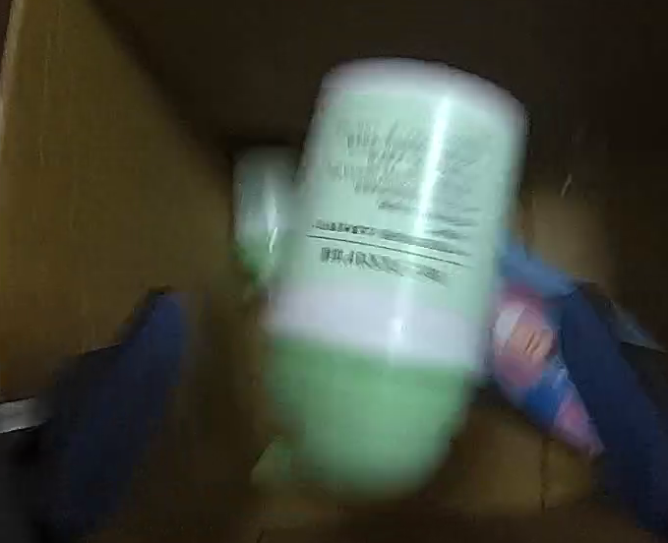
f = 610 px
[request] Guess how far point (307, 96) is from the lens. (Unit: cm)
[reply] approximately 31.3 centimetres
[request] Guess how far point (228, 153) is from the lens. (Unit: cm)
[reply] approximately 39.4 centimetres
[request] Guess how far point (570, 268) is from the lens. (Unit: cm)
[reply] approximately 40.6 centimetres
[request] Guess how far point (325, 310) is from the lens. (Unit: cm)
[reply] approximately 11.2 centimetres
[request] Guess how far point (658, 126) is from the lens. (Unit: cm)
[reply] approximately 39.1 centimetres
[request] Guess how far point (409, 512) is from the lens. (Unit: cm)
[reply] approximately 41.3 centimetres
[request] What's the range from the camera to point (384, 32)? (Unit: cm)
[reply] approximately 23.5 centimetres
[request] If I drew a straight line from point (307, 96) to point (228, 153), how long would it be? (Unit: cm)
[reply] approximately 10.0 centimetres
